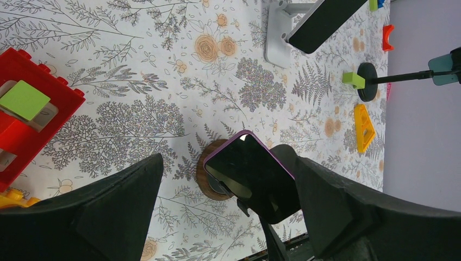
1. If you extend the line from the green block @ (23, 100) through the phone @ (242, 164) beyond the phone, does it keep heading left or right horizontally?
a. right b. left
a.
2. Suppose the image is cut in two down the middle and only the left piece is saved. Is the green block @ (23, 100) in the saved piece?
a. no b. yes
b.
